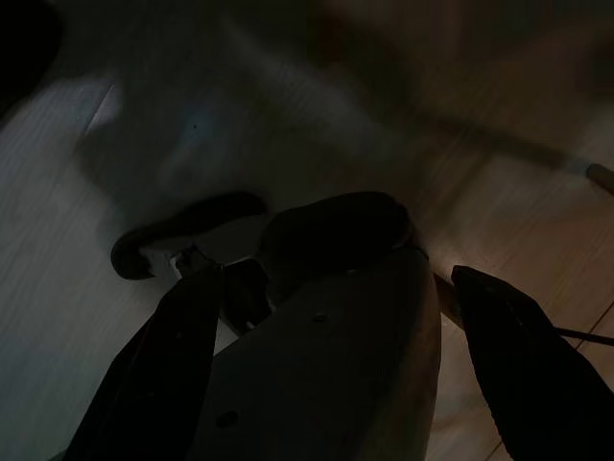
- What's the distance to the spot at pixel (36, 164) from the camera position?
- Somewhere near 45.3 centimetres.
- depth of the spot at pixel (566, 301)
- 60.2 centimetres or so.
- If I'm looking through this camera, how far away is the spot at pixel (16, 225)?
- The camera is 47.1 centimetres from the spot at pixel (16, 225).
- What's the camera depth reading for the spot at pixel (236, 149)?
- Estimated at 48.0 centimetres.
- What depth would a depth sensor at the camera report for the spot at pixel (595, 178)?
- Its depth is about 54.4 centimetres.
